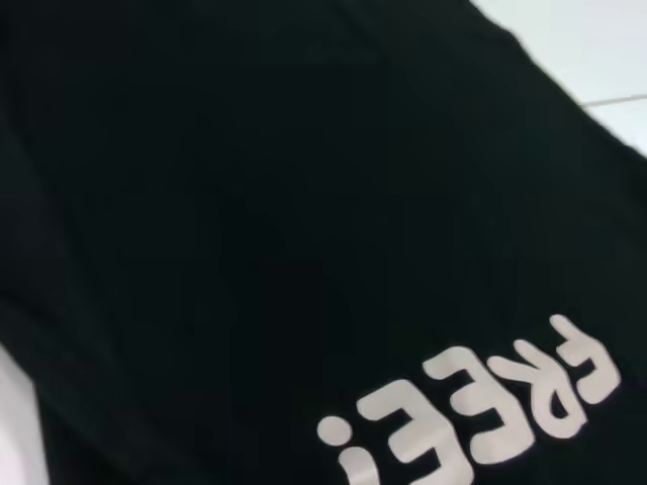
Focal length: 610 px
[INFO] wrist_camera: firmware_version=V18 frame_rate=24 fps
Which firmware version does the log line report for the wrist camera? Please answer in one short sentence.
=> The wrist camera's reported firmware version is V18.
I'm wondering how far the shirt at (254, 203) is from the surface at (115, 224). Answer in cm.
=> 7.1 cm
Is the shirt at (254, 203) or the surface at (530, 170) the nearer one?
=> The shirt at (254, 203)
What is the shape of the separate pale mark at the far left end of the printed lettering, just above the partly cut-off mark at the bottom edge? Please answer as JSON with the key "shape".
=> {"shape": "round"}
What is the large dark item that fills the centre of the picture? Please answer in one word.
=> Cloth
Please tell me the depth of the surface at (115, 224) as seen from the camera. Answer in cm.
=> 28.2 cm
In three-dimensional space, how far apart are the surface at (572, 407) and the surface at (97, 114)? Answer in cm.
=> 28.1 cm
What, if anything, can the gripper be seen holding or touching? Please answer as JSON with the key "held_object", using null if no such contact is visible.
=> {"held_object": null}
